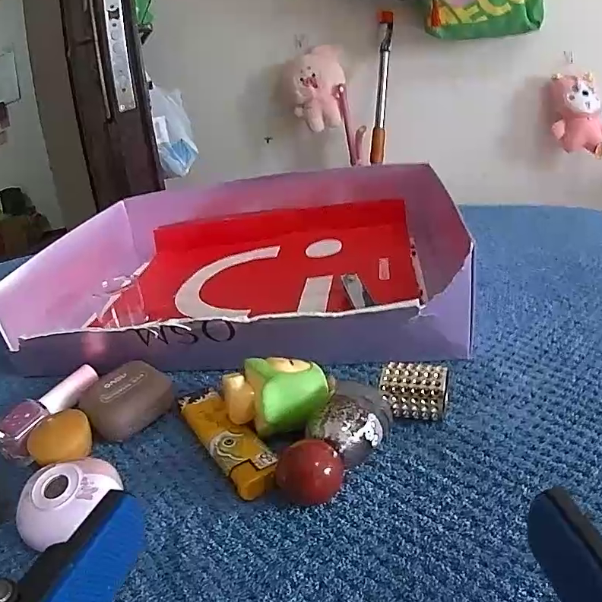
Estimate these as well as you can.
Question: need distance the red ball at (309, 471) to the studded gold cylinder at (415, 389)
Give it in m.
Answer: Just about 0.061 m.

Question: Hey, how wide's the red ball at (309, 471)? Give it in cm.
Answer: That'd be about 2.6 cm.

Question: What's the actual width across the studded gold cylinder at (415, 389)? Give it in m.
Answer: Probably around 0.031 m.

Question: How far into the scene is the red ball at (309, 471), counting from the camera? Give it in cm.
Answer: 17.0 cm.

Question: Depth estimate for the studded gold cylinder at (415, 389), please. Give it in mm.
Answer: I'd say 201 mm.

